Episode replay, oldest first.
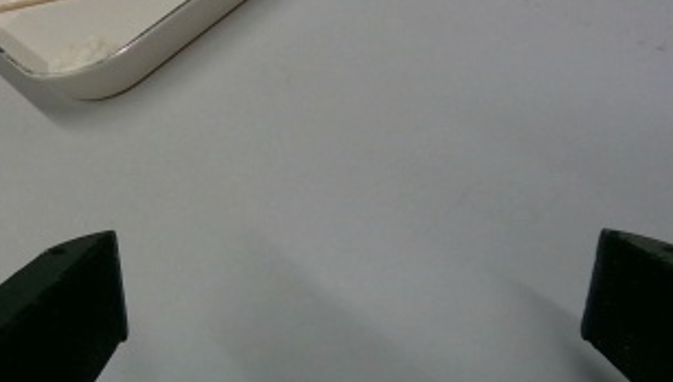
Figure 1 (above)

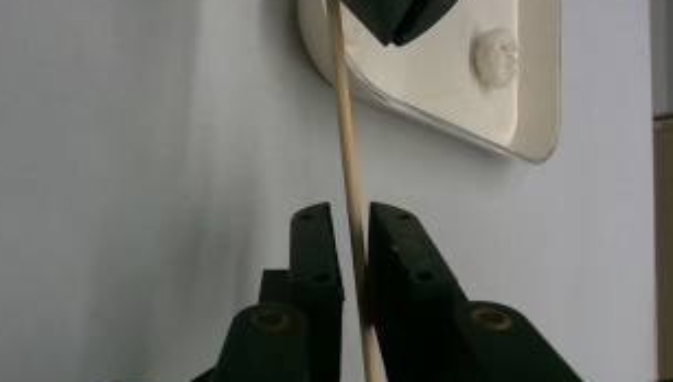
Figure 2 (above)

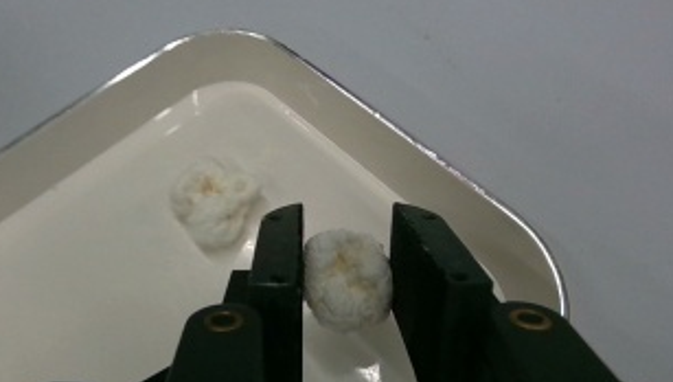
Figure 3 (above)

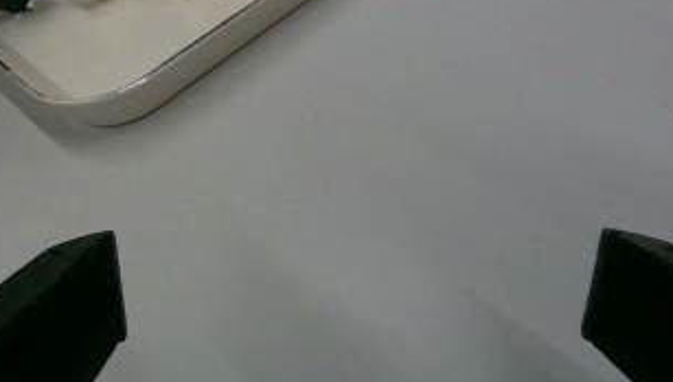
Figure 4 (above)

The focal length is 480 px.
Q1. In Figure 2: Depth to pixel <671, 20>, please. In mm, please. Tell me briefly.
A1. The camera is 1287 millimetres from pixel <671, 20>.

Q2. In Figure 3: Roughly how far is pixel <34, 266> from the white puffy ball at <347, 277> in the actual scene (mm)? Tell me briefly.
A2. Straight line: 105 millimetres.

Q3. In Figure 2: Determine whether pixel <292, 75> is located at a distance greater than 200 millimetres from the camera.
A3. no

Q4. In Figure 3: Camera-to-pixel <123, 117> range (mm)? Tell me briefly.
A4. Maybe 160 millimetres.

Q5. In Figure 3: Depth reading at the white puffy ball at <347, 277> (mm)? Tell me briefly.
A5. About 91 millimetres from the camera.

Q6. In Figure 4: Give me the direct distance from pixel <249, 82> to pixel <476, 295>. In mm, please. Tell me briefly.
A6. Around 113 millimetres.

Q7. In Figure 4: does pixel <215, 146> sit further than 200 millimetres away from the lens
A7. no

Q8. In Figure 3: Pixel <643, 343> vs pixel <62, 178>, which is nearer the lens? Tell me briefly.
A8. Pixel <643, 343> is nearer.

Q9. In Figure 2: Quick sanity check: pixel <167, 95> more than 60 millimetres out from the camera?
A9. yes

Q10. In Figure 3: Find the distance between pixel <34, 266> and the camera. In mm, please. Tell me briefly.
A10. That's 138 millimetres.

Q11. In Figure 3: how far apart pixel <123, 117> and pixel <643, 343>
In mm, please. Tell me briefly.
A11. Close to 168 millimetres.

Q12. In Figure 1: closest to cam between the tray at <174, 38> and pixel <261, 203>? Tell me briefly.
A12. Should be pixel <261, 203>.

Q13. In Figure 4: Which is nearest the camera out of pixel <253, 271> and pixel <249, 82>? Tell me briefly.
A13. Pixel <253, 271> is closest.

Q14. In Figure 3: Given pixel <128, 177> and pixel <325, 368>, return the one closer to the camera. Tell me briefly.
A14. Closer: pixel <325, 368>

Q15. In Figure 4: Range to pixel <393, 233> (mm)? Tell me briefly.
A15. About 136 millimetres.

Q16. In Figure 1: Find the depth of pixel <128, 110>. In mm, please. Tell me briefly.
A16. The depth is 174 millimetres.

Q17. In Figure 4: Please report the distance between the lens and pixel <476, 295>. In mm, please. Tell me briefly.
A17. 123 millimetres.

